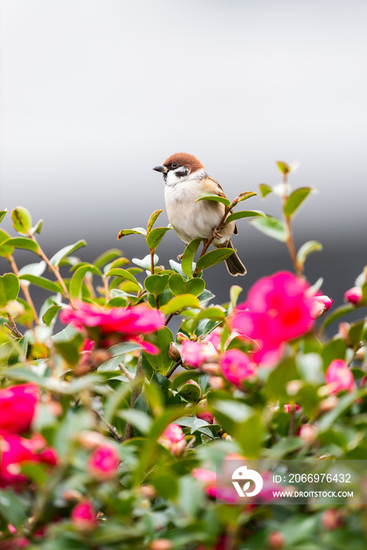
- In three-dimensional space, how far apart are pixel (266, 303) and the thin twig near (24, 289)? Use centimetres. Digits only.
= 28.6
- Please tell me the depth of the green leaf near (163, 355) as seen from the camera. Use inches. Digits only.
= 29.2
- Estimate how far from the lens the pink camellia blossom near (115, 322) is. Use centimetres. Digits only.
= 60.9
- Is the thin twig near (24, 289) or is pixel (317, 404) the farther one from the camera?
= thin twig near (24, 289)
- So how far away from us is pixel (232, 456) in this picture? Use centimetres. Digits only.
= 57.7
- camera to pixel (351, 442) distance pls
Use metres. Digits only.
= 0.585
